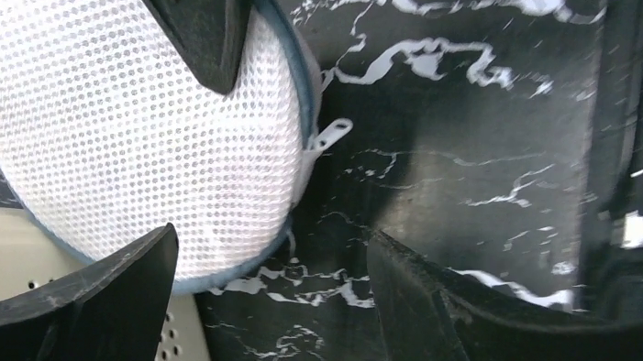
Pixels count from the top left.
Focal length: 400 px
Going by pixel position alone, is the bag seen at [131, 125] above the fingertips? Yes
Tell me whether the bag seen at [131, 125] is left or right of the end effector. Left
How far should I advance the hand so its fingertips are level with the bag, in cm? ~4.4 centimetres
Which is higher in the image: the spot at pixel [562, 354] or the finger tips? The finger tips
